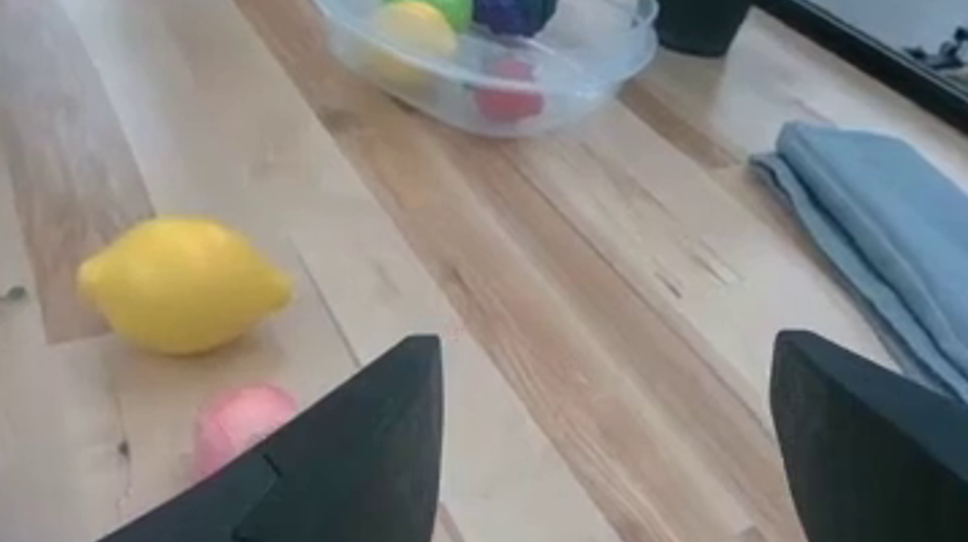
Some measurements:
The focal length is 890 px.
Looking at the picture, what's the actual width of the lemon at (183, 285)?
approx. 4.6 centimetres
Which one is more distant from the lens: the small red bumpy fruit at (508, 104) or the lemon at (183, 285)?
the small red bumpy fruit
